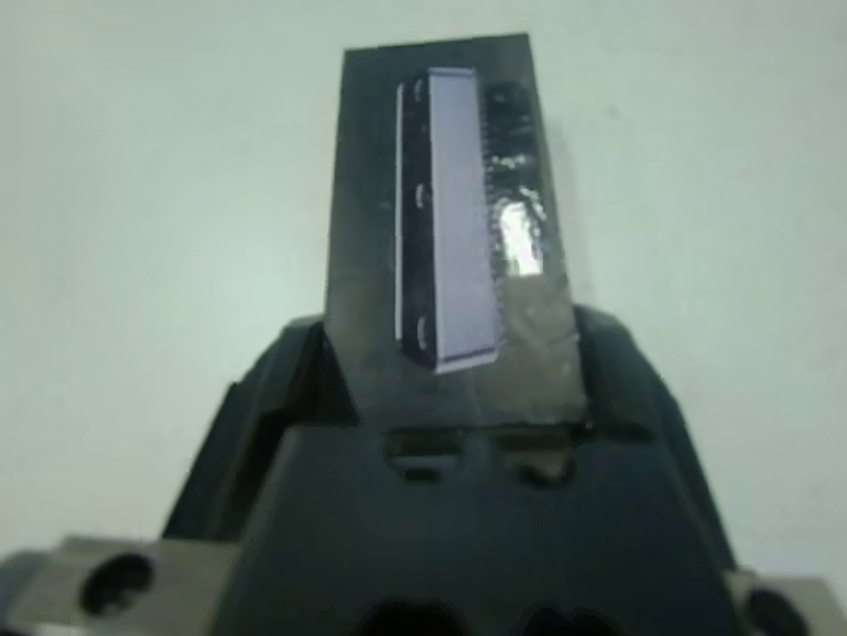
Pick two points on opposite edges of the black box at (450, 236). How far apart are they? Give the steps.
True size: about 5.3 cm
Opposite edges: (330, 248), (557, 227)
Apparent size = sqrt((557 - 330)^2 + (248 - 227)^2) = 228 px
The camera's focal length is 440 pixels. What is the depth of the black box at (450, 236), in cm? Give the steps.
Distance from the camera = focal length * true size / apparent size = 440 * 5.3 / 228 = 10.2 cm
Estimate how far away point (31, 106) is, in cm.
18.4
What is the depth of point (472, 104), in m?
0.111
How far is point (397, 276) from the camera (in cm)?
9.8
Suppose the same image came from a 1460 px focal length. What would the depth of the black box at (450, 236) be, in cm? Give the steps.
Distance from the camera = focal length * true size / apparent size = 1460 * 5.3 / 228 = 33.9 cm
